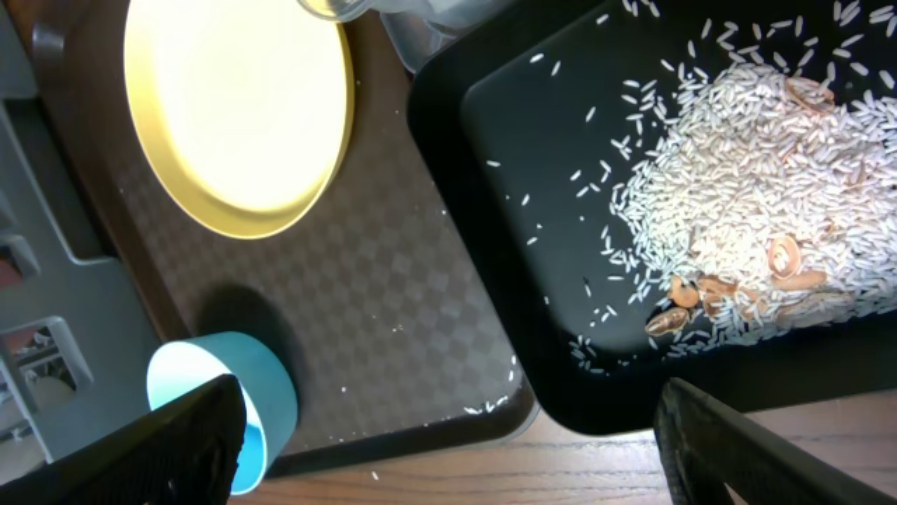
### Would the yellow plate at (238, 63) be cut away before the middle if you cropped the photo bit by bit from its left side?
Yes.

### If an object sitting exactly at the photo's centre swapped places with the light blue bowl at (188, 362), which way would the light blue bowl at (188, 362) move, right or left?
Right.

